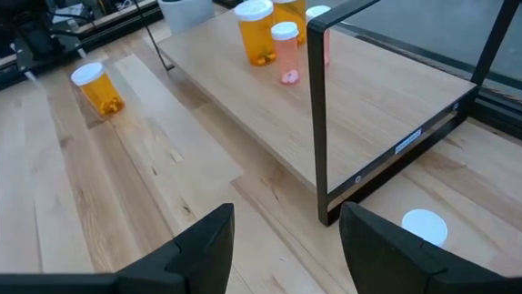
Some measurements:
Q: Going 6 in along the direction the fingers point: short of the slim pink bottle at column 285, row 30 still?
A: Yes
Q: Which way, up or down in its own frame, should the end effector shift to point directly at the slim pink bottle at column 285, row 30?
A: Up
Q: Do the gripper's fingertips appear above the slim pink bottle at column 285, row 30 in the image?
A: No
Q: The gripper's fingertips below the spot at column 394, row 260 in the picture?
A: No
